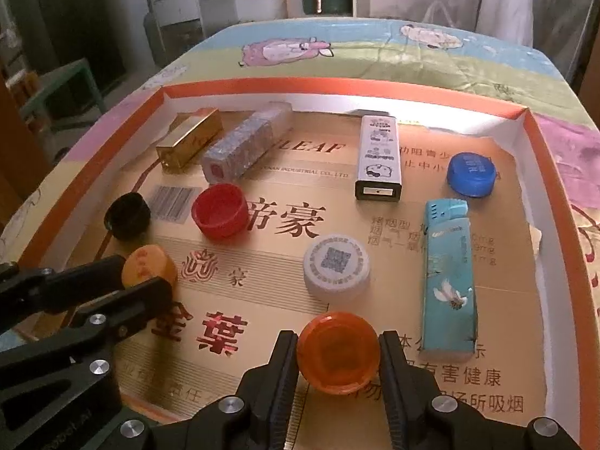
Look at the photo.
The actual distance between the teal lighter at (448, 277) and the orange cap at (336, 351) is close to 0.059 m.
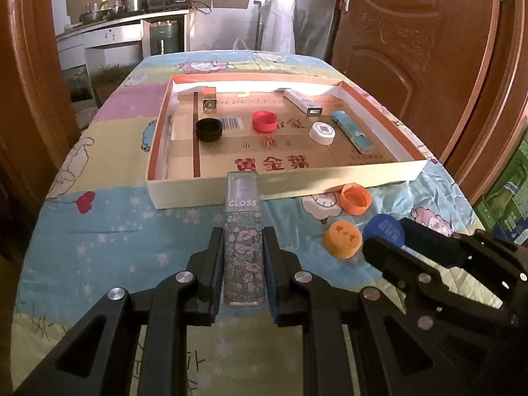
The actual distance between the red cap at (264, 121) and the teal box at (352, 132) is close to 0.115 m.
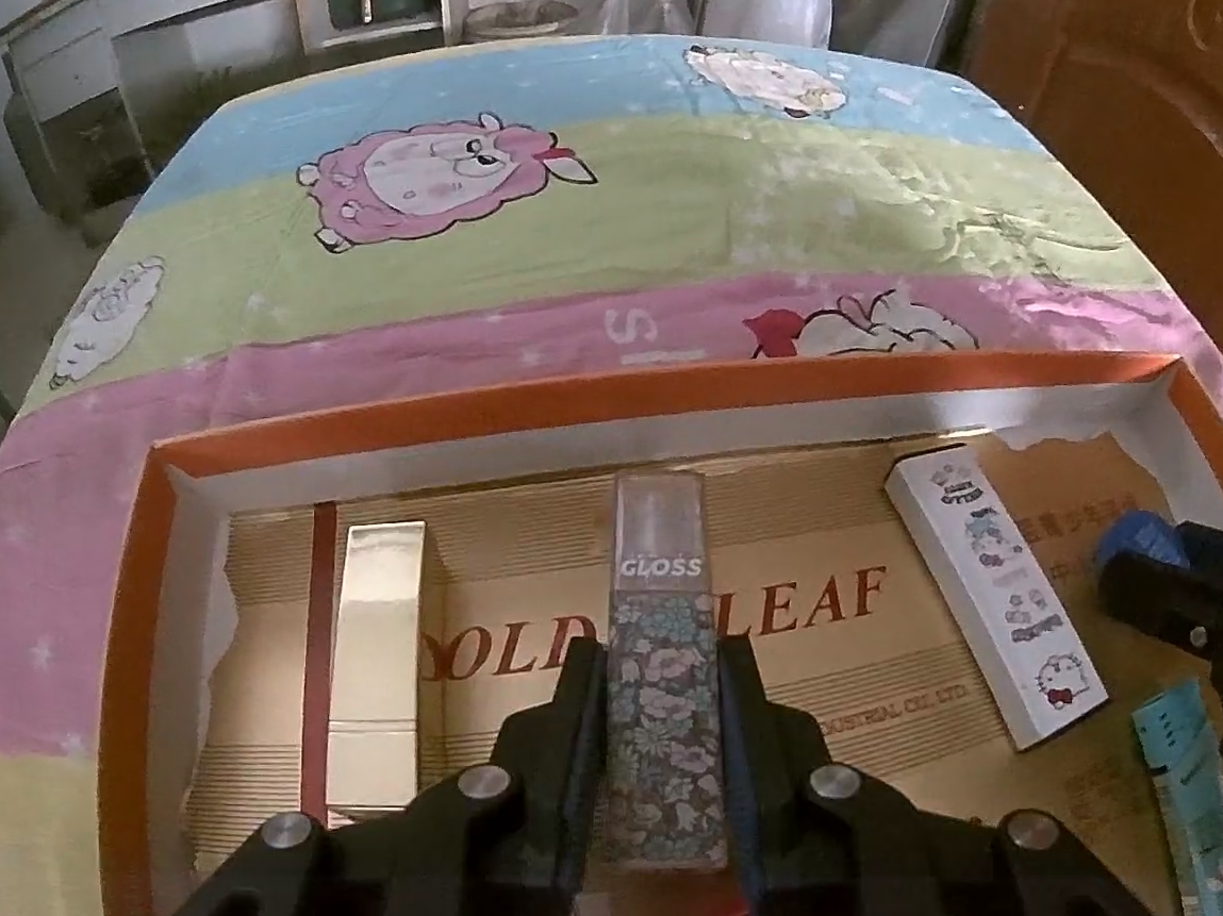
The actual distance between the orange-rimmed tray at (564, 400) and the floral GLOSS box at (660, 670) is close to 0.060 m.
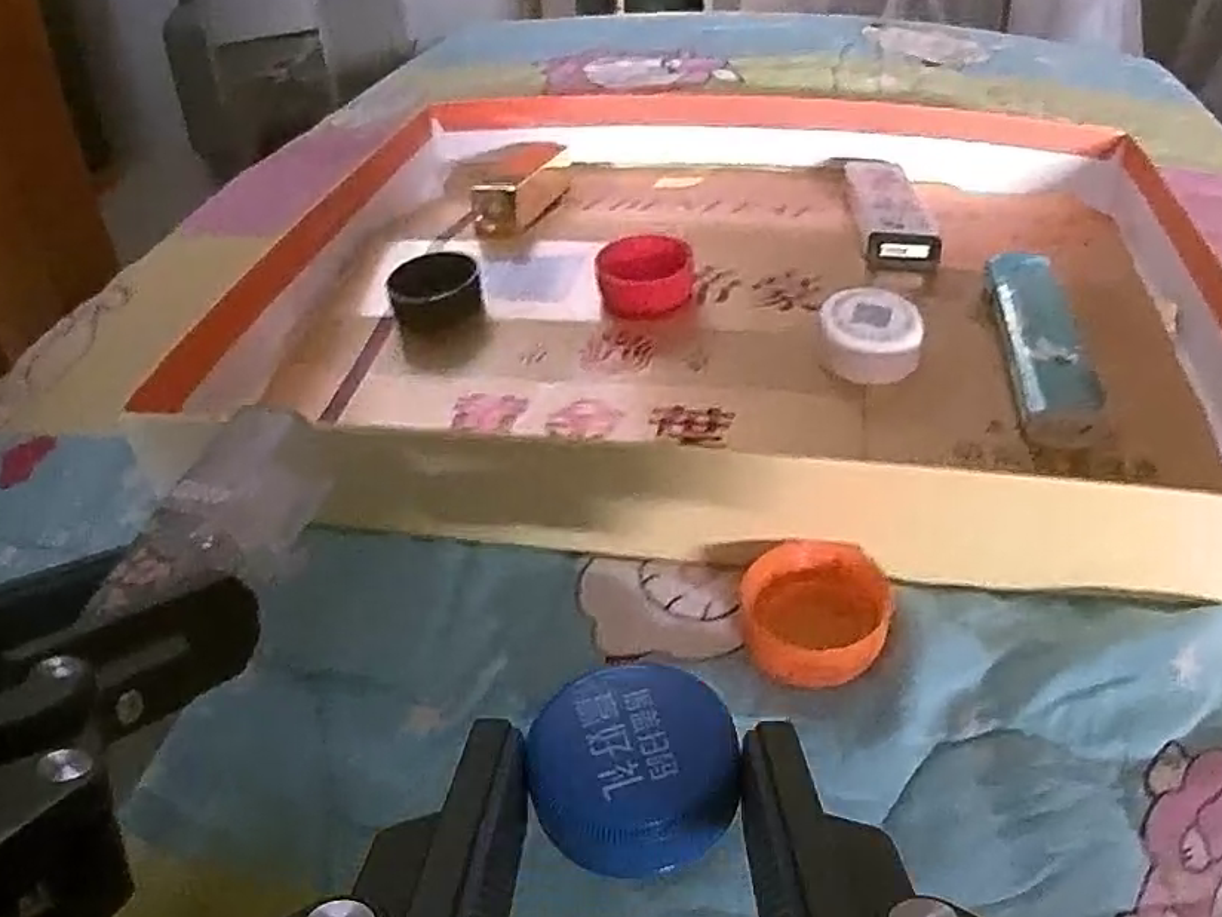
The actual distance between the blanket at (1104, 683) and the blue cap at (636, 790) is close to 0.108 m.
